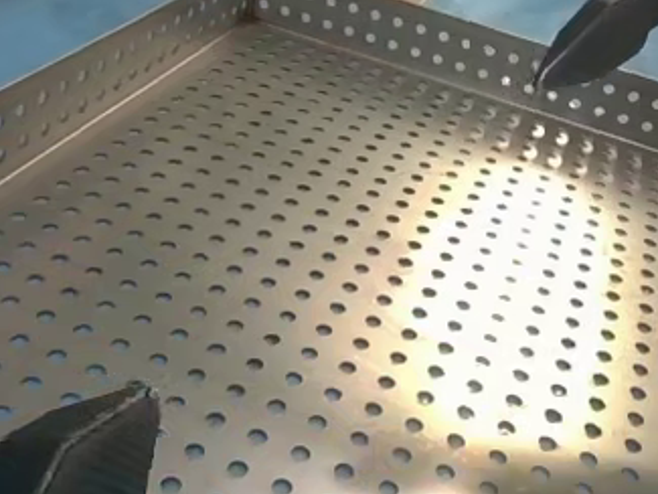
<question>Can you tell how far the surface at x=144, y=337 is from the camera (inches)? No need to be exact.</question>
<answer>11 inches</answer>
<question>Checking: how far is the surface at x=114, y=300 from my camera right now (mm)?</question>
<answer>288 millimeters</answer>
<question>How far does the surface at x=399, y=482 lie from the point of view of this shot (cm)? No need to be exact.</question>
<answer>24 centimeters</answer>
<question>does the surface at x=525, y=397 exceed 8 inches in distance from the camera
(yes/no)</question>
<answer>yes</answer>
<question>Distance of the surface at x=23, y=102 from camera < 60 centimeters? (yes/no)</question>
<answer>yes</answer>
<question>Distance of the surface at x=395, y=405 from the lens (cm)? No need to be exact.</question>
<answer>27 centimeters</answer>
